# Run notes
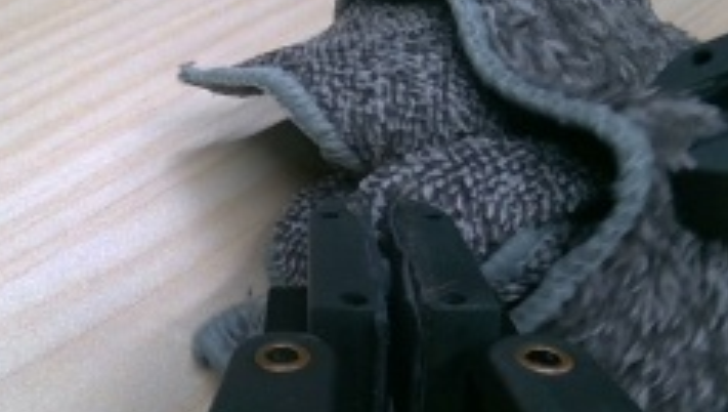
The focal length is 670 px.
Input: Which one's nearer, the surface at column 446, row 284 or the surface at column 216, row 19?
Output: Pretty sure it's the surface at column 446, row 284.
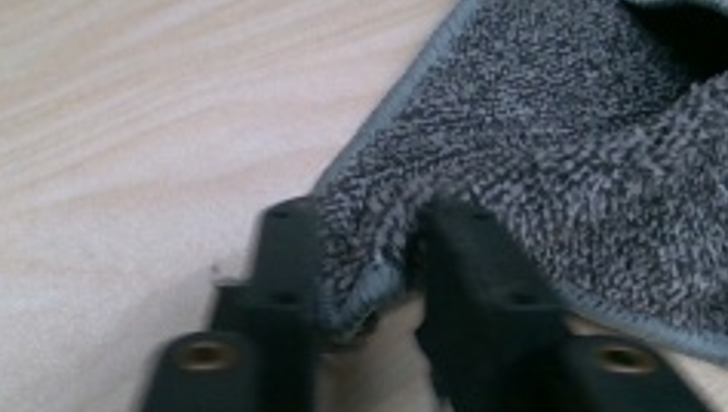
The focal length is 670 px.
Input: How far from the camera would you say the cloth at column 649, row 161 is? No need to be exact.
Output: Depth: 12 centimetres.
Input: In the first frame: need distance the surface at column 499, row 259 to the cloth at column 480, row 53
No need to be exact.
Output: The distance is about 3 centimetres.
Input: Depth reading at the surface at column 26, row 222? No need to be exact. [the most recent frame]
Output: 13 centimetres or so.
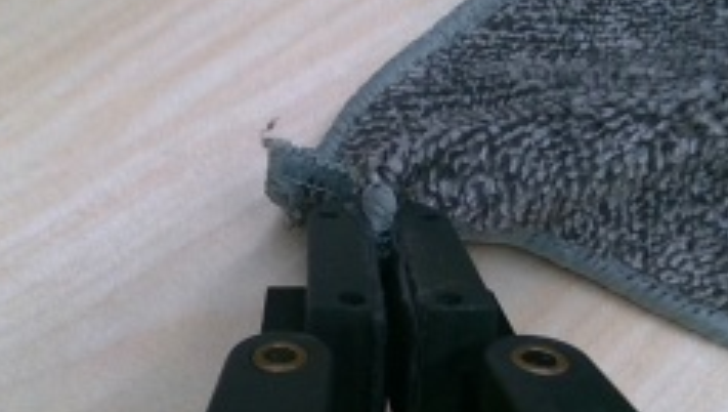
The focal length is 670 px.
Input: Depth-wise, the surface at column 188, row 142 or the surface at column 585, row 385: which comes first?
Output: That's the surface at column 585, row 385.
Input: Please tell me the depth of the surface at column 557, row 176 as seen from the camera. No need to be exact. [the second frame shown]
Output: Around 12 centimetres.
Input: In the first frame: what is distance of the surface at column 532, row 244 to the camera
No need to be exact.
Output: Depth: 10 centimetres.
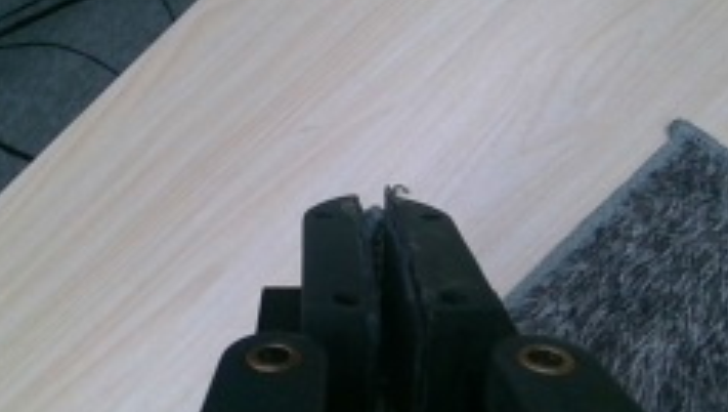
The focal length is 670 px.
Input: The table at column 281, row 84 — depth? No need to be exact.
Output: 29 centimetres.
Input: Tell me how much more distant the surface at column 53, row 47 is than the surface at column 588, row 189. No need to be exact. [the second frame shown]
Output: It's 4 centimetres deeper.
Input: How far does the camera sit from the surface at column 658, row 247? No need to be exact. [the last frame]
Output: About 22 centimetres.
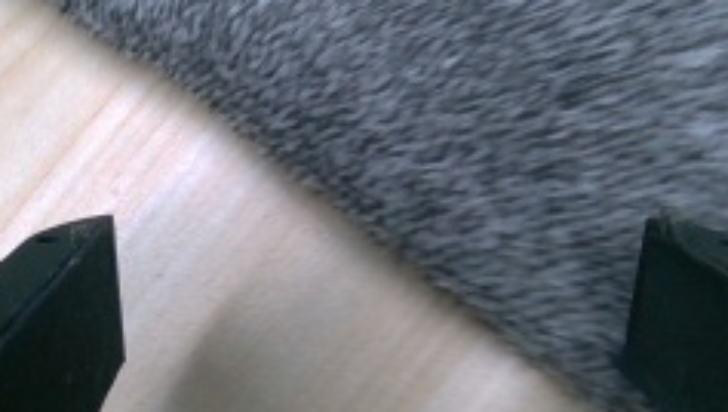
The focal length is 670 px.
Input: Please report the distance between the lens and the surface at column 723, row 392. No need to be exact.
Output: Estimated at 8 centimetres.
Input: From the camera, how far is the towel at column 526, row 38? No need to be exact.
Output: I'd estimate 11 centimetres.
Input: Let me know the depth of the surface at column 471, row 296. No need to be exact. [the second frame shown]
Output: 8 centimetres from the camera.
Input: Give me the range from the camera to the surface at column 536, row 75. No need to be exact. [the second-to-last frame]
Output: 26 centimetres, roughly.
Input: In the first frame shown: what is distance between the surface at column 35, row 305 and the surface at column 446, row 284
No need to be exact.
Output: That's roughly 9 centimetres.
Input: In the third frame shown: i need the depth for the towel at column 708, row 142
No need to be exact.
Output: 10 centimetres, roughly.
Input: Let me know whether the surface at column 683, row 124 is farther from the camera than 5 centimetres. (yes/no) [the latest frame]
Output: Yes.
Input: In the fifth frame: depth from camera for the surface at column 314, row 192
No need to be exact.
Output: It's roughly 12 centimetres from the lens.
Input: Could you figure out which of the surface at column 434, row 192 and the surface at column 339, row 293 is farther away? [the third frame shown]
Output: I think the surface at column 434, row 192.
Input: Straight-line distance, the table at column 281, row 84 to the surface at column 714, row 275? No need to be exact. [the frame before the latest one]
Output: Just about 18 centimetres.
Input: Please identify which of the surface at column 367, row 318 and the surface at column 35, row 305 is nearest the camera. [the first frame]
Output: The surface at column 367, row 318, it seems.
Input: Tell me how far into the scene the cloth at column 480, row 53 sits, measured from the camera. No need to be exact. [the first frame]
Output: 11 centimetres from the camera.
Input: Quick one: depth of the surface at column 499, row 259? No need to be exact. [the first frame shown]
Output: It's 10 centimetres away.
